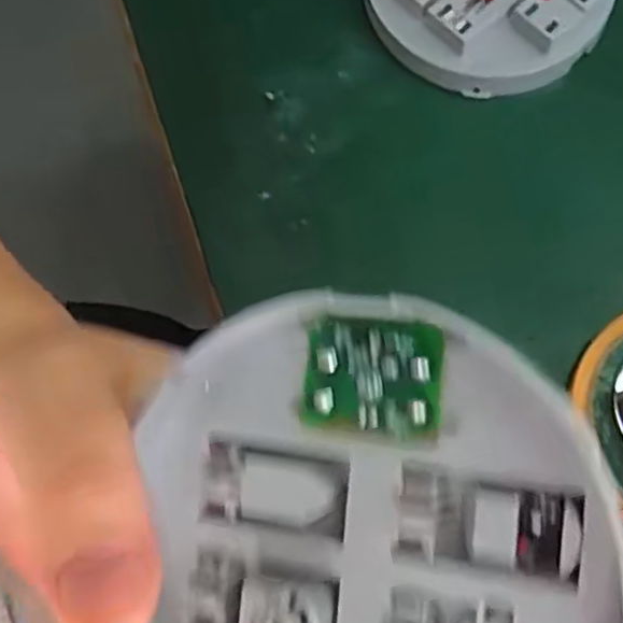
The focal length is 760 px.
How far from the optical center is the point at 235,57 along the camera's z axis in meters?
0.316

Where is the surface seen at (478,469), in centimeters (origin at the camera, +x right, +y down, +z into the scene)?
(3.3, 3.0, 14.4)

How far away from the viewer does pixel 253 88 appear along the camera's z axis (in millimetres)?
316

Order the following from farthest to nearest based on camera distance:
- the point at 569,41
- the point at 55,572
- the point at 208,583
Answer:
the point at 569,41 > the point at 208,583 > the point at 55,572

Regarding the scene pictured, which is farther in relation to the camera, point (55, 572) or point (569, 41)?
point (569, 41)

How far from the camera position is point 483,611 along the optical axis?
0.141 meters

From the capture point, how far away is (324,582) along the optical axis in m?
0.156

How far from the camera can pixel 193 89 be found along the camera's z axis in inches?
12.51

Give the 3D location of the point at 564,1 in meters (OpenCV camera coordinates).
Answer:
(0.102, -0.124, 0.292)

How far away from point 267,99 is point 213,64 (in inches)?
1.01

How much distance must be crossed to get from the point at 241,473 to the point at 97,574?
0.119 ft

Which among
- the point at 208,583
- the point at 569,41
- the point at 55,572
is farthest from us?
the point at 569,41

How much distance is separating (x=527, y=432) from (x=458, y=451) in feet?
0.047

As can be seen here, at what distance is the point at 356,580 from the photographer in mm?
153

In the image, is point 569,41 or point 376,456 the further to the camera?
point 569,41

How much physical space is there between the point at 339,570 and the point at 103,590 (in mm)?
45

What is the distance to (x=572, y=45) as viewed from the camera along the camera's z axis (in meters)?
0.293

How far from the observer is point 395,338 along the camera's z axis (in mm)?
149

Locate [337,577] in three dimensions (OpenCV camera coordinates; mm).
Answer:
(6, 54, 155)

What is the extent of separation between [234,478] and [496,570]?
58 mm

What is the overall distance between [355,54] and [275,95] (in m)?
0.038

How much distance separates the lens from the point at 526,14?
29.3 centimetres

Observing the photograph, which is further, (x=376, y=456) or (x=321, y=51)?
(x=321, y=51)
